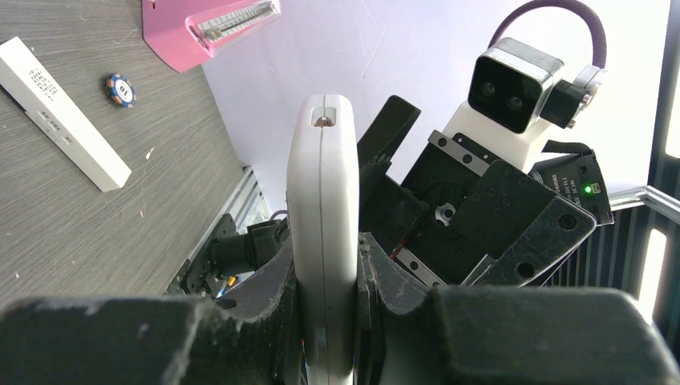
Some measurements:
Operator: Estimate how far from the lens the remote control seen at [322, 184] is. Reply in plain English.
Robot: Maybe 3.0 inches.
Operator: How far would I have to move to get from the spot at pixel [629, 279] to the remote control seen at [322, 184] in a straight line? Reply in plain English.
Robot: I get 121.7 inches.
Operator: Depth ordering question: the spot at pixel [344, 308] in front of the spot at pixel [495, 284] relative to the camera? Write 1 for yes and 0 for no.
Robot: 1
Operator: Is the spot at pixel [629, 279] nearer to the point the photo was taken from than the spot at pixel [170, 64]? Write 1 for yes and 0 for no.
Robot: 0
Operator: Check if the spot at pixel [252, 246] is closer to camera than the spot at pixel [321, 202]. Write 1 for yes and 0 for no.
Robot: 0
Operator: What's the depth of the spot at pixel [192, 288] in this frame? Reply in plain English.
Robot: It's roughly 18.9 inches from the lens.
